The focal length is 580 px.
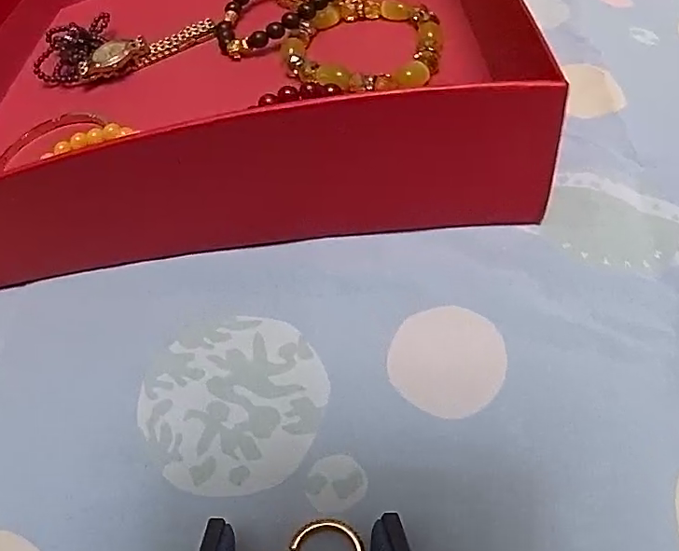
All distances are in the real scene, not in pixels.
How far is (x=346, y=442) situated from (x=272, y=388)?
2.4cm

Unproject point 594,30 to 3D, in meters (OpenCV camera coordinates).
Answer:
(0.113, -0.115, 0.226)

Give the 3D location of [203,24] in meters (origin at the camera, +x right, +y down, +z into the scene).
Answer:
(-0.062, -0.125, 0.258)

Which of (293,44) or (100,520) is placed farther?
(293,44)

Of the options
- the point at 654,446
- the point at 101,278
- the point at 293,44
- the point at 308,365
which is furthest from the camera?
the point at 293,44

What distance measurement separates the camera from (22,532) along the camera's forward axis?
0.128 metres

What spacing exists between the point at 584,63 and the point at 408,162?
12.0 centimetres

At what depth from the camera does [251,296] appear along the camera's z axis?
16.2cm

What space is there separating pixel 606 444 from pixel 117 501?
0.402 feet

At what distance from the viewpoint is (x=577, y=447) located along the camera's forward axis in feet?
0.406

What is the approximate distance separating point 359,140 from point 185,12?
0.639 feet

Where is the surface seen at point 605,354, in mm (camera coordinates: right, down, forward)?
(68, 18, 136)

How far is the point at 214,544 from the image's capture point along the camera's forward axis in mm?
102

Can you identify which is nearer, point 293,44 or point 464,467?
point 464,467

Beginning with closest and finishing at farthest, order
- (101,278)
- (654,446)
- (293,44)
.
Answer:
(654,446)
(101,278)
(293,44)

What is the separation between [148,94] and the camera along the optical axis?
0.771 ft

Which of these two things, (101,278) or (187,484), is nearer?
(187,484)

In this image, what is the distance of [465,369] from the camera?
139 millimetres

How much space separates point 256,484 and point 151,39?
0.231 m

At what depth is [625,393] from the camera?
5.11 inches

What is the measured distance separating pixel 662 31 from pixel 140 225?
242 millimetres

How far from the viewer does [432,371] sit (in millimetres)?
140

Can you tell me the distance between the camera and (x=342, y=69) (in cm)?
20.8
